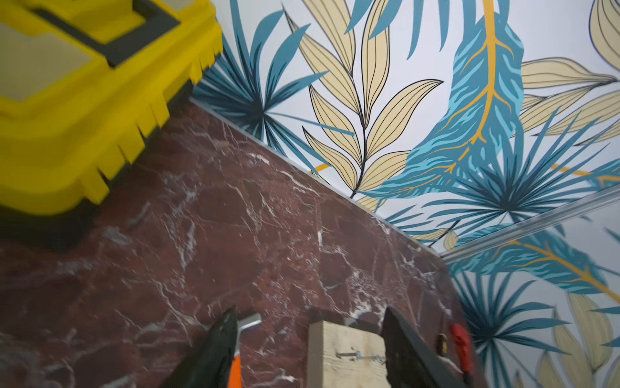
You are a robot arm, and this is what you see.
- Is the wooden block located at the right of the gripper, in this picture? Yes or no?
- Yes.
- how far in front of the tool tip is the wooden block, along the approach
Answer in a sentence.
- The forward distance from the fingertips along the gripper's pointing direction to the wooden block is 11 cm.
